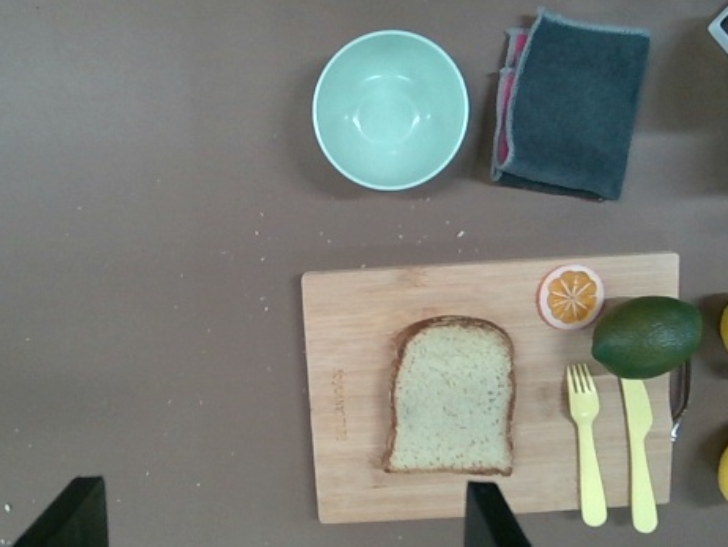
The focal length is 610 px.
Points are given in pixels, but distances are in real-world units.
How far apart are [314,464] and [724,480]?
1.219 ft

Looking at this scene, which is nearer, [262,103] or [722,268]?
[262,103]

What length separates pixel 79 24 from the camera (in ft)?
1.63

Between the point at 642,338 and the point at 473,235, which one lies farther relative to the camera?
the point at 473,235

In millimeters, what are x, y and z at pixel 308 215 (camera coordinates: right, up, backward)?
(-49, 51, -534)

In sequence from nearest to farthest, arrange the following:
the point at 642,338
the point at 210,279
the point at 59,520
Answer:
the point at 59,520
the point at 642,338
the point at 210,279

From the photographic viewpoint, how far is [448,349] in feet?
1.73

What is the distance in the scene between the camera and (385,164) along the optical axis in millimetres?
504

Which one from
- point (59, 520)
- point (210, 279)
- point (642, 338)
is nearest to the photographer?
point (59, 520)

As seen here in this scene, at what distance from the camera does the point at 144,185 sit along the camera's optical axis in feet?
1.72

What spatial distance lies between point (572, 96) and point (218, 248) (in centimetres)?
32.5

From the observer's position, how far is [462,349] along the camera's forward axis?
52.9 centimetres

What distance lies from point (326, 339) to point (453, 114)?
21.8 cm

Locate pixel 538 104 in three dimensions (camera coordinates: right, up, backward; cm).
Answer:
(14.2, 13.8, -50.6)

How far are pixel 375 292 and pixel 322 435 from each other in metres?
0.14

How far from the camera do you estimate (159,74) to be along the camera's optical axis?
50.8 centimetres

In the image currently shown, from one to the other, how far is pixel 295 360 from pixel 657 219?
344mm

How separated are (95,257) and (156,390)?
5.24 inches

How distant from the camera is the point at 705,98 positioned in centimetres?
53.1

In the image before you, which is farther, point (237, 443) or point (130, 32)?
point (237, 443)

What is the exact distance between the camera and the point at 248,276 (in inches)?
21.28

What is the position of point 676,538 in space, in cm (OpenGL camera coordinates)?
(30.1, -25.6, -59.9)

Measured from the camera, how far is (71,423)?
55.7cm
